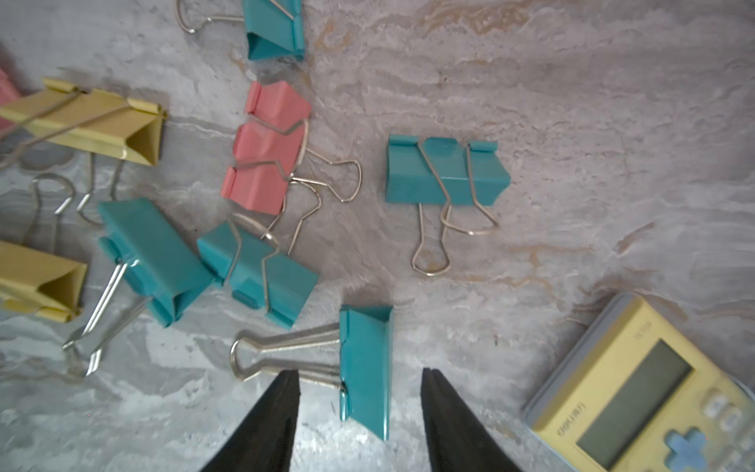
Question: If a robot mixed up left and right and fetched what it thought was the right one of the pink clip near (255, 187) and the yellow calculator near (635, 407) in this image, which would it bring, the yellow calculator near (635, 407) or the pink clip near (255, 187)?
Answer: the pink clip

Question: If the yellow calculator near (635, 407) is to end up where the pink clip near (255, 187) is now, must it go right or left in the camera view?
Answer: left

